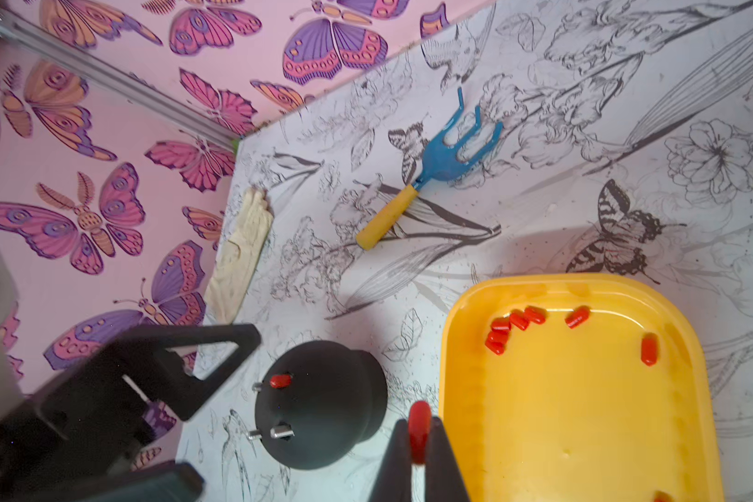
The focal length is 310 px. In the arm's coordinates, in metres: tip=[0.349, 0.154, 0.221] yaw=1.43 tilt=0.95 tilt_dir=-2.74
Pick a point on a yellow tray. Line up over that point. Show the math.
Yellow tray: pixel (580, 421)
Spot straight below the gripper: (567, 394)
Error right in the picture ≈ 0.008 m
Error up in the picture ≈ -0.018 m
Picture right, in the arm's axes = (cos(yaw), sin(yaw)) = (cos(1.43), sin(1.43)) = (0.140, 0.990)
Picture up, in the arm's axes = (-sin(yaw), cos(yaw)) = (-0.990, 0.140)
Move = error right × picture right + error up × picture up = 0.008 × (0.140, 0.990) + (-0.018) × (-0.990, 0.140) = (0.019, 0.005) m
New position = tip + move = (0.349, 0.154) + (0.019, 0.005) = (0.368, 0.159) m
Length of the move = √(0.019² + 0.005²) = 0.01965 m
Lined up before moving (within 0.02 m)? 0.01965 < 0.02, so yes
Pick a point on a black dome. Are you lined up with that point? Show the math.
Black dome: pixel (316, 406)
Spot straight below the gripper: (567, 394)
Error right in the picture ≈ -0.195 m
Error up in the picture ≈ -0.014 m
Picture right, in the arm's axes = (cos(yaw), sin(yaw)) = (cos(1.43), sin(1.43)) = (0.140, 0.990)
Picture up, in the arm's axes = (-sin(yaw), cos(yaw)) = (-0.990, 0.140)
Move = error right × picture right + error up × picture up = -0.195 × (0.140, 0.990) + (-0.014) × (-0.990, 0.140) = (-0.013, -0.195) m
New position = tip + move = (0.349, 0.154) + (-0.013, -0.195) = (0.336, -0.041) m
Length of the move = √((-0.013)² + (-0.195)²) = 0.195 m
Lined up (within 0.02 m)? 0.195 ≥ 0.02, so no
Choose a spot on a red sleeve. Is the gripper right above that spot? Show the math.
Red sleeve: pixel (281, 381)
Spot straight below the gripper: (567, 394)
Error right in the picture ≈ -0.219 m
Error up in the picture ≈ 0.006 m
Picture right, in the arm's axes = (cos(yaw), sin(yaw)) = (cos(1.43), sin(1.43)) = (0.140, 0.990)
Picture up, in the arm's axes = (-sin(yaw), cos(yaw)) = (-0.990, 0.140)
Move = error right × picture right + error up × picture up = -0.219 × (0.140, 0.990) + 0.006 × (-0.990, 0.140) = (-0.037, -0.216) m
New position = tip + move = (0.349, 0.154) + (-0.037, -0.216) = (0.312, -0.062) m
Length of the move = √((-0.037)² + (-0.216)²) = 0.219 m
Lined up (within 0.02 m)? 0.219 ≥ 0.02, so no
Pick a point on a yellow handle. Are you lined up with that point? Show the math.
Yellow handle: pixel (388, 217)
Spot straight below the gripper: (567, 394)
Error right in the picture ≈ -0.180 m
Error up in the picture ≈ 0.186 m
Picture right, in the arm's axes = (cos(yaw), sin(yaw)) = (cos(1.43), sin(1.43)) = (0.140, 0.990)
Picture up, in the arm's axes = (-sin(yaw), cos(yaw)) = (-0.990, 0.140)
Move = error right × picture right + error up × picture up = -0.180 × (0.140, 0.990) + 0.186 × (-0.990, 0.140) = (-0.209, -0.152) m
New position = tip + move = (0.349, 0.154) + (-0.209, -0.152) = (0.140, 0.002) m
Length of the move = √((-0.209)² + (-0.152)²) = 0.258 m
Lined up (within 0.02 m)? 0.258 ≥ 0.02, so no
